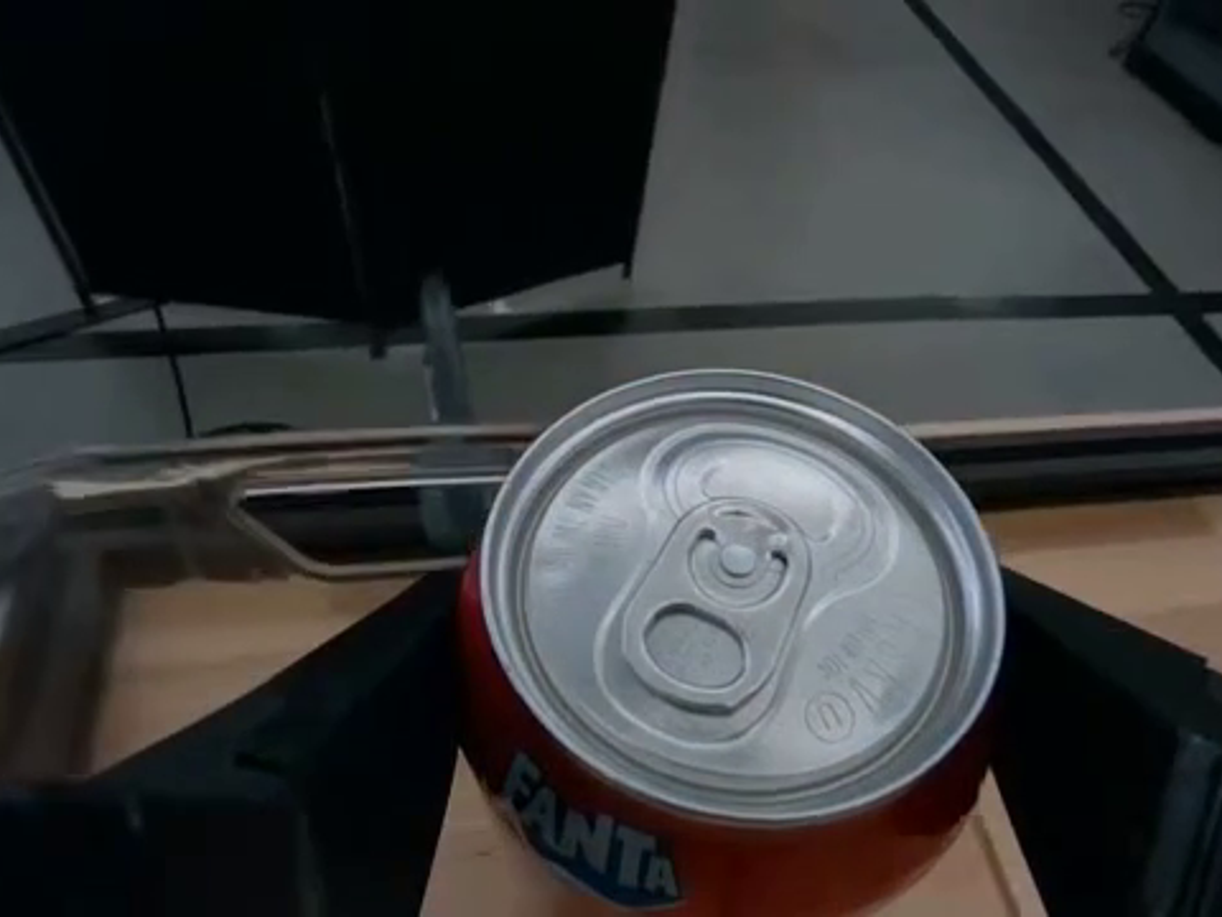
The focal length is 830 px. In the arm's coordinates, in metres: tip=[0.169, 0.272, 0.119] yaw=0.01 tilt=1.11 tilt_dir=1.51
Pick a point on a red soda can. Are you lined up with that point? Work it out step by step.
Red soda can: pixel (729, 599)
Going straight down, the gripper lands at: (695, 610)
Offset right in the image ≈ -0.001 m
Offset up in the image ≈ -0.013 m
Image right, in the arm's axes = (cos(yaw), sin(yaw)) = (cos(0.01), sin(0.01)) = (1.000, 0.010)
Image up, in the arm's axes = (-sin(yaw), cos(yaw)) = (-0.010, 1.000)
Move = offset right × image right + offset up × image up = -0.001 × (1.000, 0.010) + (-0.013) × (-0.010, 1.000) = (-0.001, -0.013) m
Target = tip + move = (0.169, 0.272) + (-0.001, -0.013) = (0.168, 0.259) m
Distance to move = √((-0.001)² + (-0.013)²) = 0.013 m
Lined up (within 0.02 m)? 0.013 < 0.02, so yes
